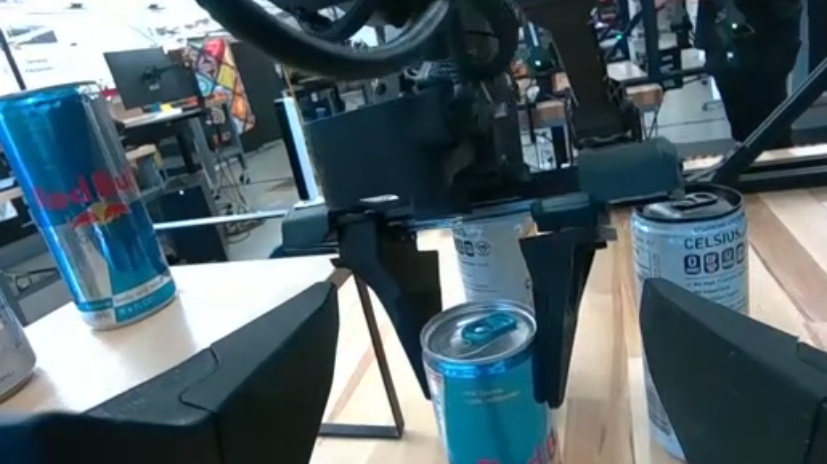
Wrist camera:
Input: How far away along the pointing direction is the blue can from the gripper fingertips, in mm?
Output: approximately 72 mm
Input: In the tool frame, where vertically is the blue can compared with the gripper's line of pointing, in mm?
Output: 82 mm down
